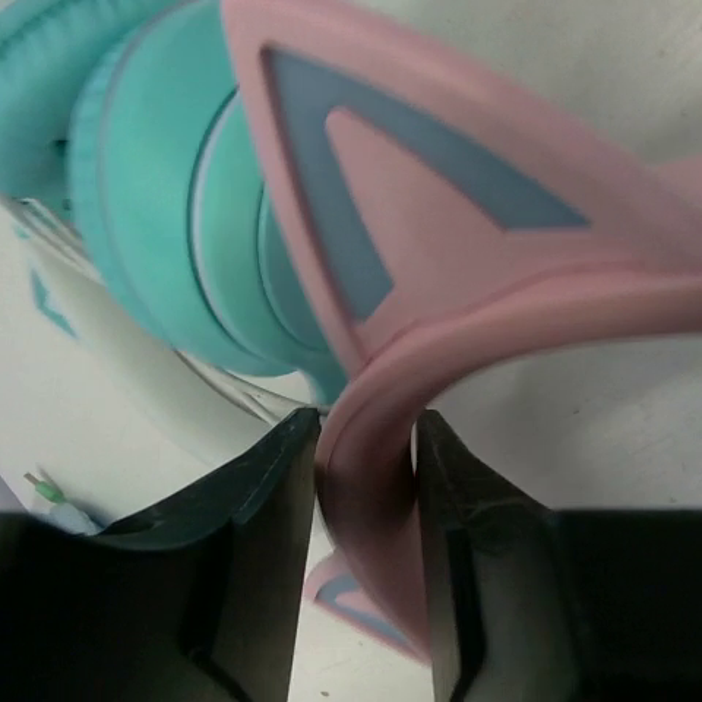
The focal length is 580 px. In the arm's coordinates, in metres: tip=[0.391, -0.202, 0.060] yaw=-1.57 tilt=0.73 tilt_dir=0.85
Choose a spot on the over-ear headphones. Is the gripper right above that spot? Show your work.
Over-ear headphones: pixel (544, 280)
Spot straight below the gripper: (442, 365)
Gap right in the picture ≈ 0.053 m
Gap up in the picture ≈ 0.054 m
Picture right, in the arm's axes = (cos(yaw), sin(yaw)) = (cos(-1.57), sin(-1.57)) = (0.001, -1.000)
Picture up, in the arm's axes = (-sin(yaw), cos(yaw)) = (1.000, 0.001)
Move = gap right * picture right + gap up * picture up = 0.053 * (0.001, -1.000) + 0.054 * (1.000, 0.001) = (0.054, -0.053) m
Target = tip + move = (0.391, -0.202) + (0.054, -0.053) = (0.445, -0.255) m
Distance to move = sqrt(0.054^2 + (-0.053)^2) = 0.076 m
Lined up (within 0.02 m)? 0.076 >= 0.02, so no
